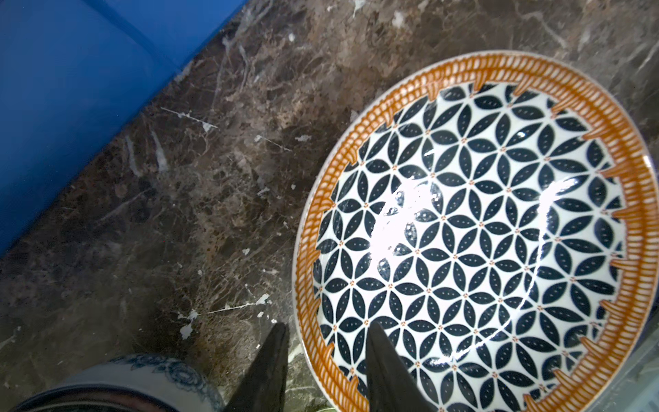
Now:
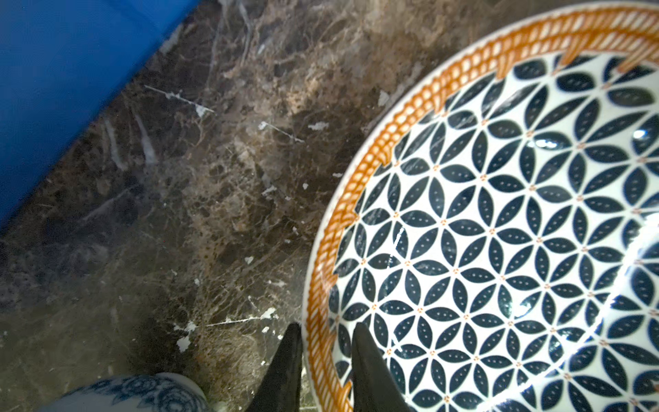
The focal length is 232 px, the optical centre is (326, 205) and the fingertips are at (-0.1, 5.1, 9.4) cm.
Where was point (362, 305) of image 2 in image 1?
[342, 280]
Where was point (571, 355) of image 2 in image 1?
[517, 321]
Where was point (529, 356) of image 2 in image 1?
[484, 324]
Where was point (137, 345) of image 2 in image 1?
[143, 334]
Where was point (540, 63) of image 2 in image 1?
[459, 89]
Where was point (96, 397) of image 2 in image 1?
[116, 365]
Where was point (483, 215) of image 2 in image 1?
[435, 205]
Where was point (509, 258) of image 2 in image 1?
[459, 239]
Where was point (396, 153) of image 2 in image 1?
[361, 154]
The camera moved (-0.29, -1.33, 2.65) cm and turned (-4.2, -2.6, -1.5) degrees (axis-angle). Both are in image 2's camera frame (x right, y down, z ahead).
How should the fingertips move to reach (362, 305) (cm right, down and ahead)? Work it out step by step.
Same point in image 1: (342, 280)
Lens distortion: small
Corrected for the turn = (342, 280) rotated by (4.2, 2.6, 1.5) degrees = (350, 262)
Disparity in y = 262 - 305 = -43 px
Pixels from centre = 262 - 205 = 57 px
Depth = (focal length · move down - pixels from centre · move ahead) / disparity = (232 · (-1.33) - 57 · 2.65) / (-43) = (-308.56 - 151.05) / (-43) = -459.61 / (-43) = 10.7 cm
Right of the camera ≈ 1.7 cm
Down from the camera ≈ 4.3 cm
From the fingertips = (right, down, depth) - fingertips = (1.7, 4.3, 10.7) - (-0.1, 5.1, 9.4) = (1.8, -0.8, 1.3) cm
Between the fingers? maybe
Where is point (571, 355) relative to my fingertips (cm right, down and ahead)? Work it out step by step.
Same point in image 1: (517, 321)
Lens distortion: small
Corrected for the turn = (517, 321) rotated by (4.2, 2.6, 1.5) degrees = (525, 309)
Disparity in x = 525 - 571 = -46 px
Pixels from centre = 525 - 326 = 199 px
Depth = (focal length · move right - pixels from centre · move ahead) / disparity = (232 · (-0.29) - 199 · 2.65) / (-46) = (-67.28 - 527.35) / (-46) = -594.63 / (-46) = 12.9 cm
Right of the camera ≈ 13.7 cm
Down from the camera ≈ 7.8 cm
From the fingertips = (right, down, depth) - fingertips = (13.7, 7.8, 12.9) - (-0.1, 5.1, 9.4) = (13.8, 2.7, 3.5) cm
Between the fingers? no
